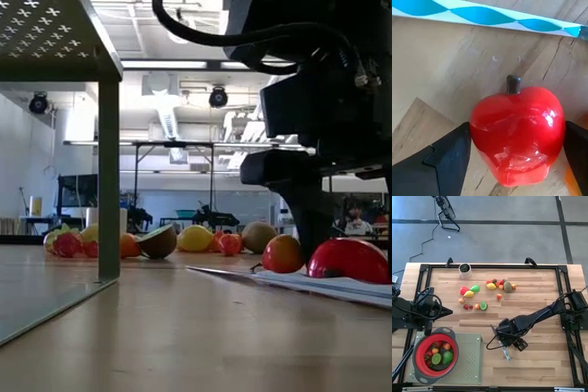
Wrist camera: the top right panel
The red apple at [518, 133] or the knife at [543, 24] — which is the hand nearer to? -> red apple
